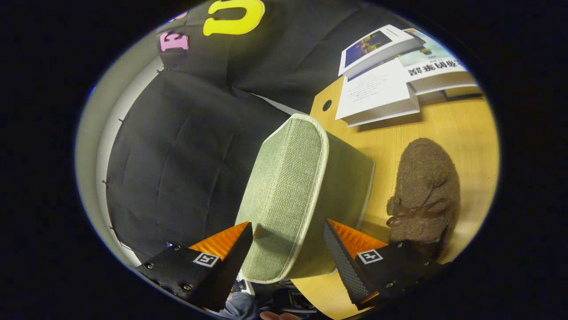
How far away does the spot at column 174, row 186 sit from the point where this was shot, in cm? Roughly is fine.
approx. 69 cm
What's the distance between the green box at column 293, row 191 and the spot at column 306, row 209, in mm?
approx. 27 mm
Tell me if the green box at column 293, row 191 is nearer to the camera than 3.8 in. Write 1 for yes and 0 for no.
0
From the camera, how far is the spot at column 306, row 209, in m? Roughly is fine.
approx. 0.15 m
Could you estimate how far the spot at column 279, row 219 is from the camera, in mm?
approx. 143 mm
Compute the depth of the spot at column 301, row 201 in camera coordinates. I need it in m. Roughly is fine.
approx. 0.15 m
